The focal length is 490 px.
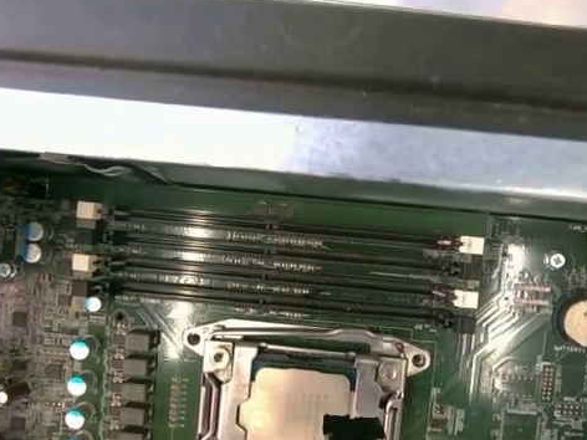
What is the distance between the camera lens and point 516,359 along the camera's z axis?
0.199 m

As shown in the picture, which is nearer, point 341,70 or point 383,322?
point 341,70

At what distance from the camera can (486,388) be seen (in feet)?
0.655

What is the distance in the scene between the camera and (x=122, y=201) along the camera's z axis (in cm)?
21.1

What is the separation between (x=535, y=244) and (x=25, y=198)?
217 millimetres

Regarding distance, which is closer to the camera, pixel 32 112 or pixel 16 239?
pixel 32 112

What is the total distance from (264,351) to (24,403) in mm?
108

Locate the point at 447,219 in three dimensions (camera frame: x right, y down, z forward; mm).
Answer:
(64, 0, 201)

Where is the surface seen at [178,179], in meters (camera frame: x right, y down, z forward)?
(-0.048, -0.017, 0.212)

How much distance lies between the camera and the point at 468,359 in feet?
0.657

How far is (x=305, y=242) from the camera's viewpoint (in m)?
0.205

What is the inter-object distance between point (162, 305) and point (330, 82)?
17.4 cm

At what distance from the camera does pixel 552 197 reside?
0.055 meters

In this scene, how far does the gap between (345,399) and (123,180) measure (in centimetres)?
12.9

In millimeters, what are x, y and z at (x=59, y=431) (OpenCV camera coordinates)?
(-101, 92, 212)

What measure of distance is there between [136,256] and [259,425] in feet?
0.286

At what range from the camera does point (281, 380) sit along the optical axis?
0.198m

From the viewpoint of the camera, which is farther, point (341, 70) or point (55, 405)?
point (55, 405)

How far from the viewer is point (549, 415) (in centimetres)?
19.7

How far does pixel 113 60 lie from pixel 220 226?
0.153 metres

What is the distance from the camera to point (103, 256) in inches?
7.89
